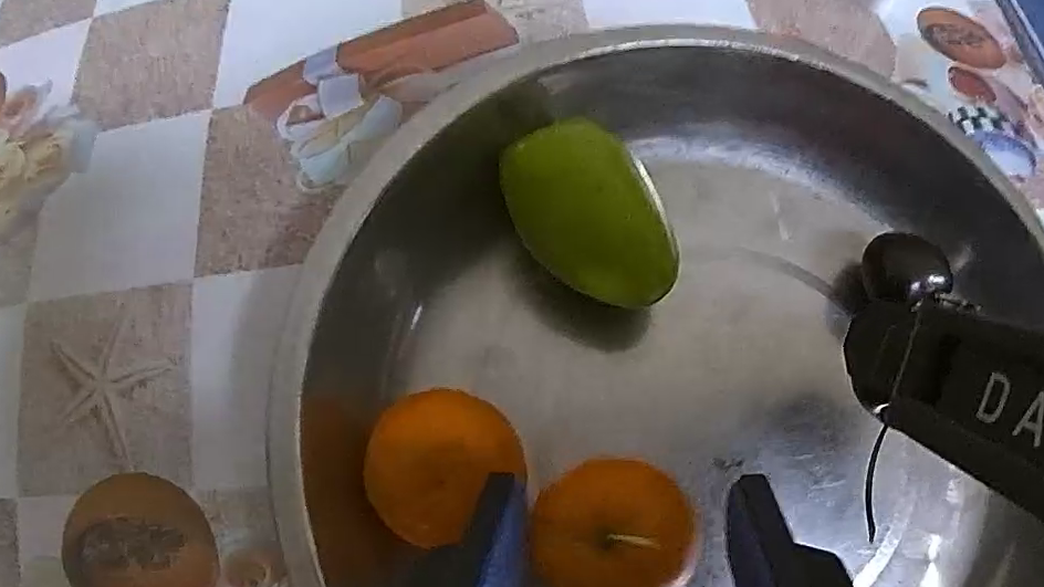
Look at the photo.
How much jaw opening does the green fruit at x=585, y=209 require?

approx. 1.4 inches

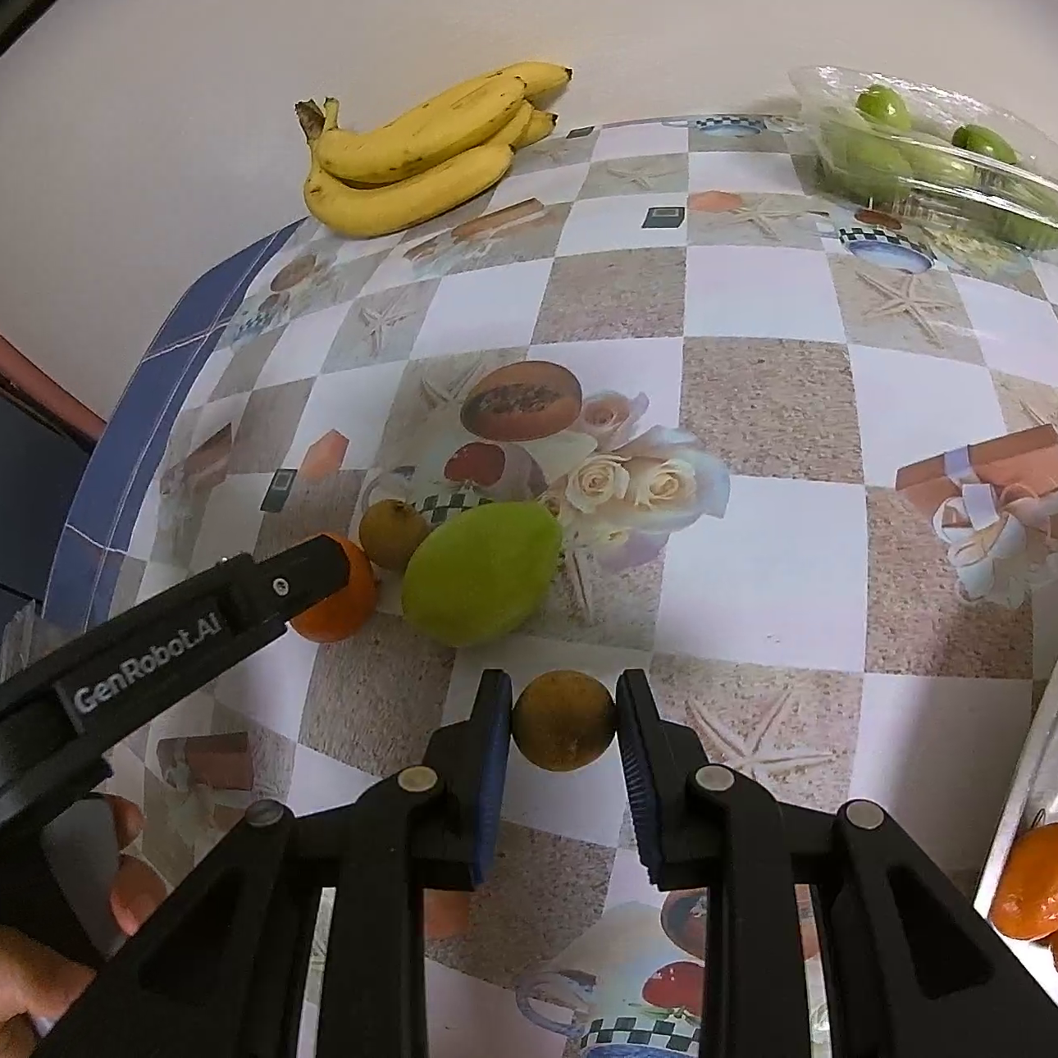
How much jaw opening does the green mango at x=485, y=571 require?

approx. 1.8 inches

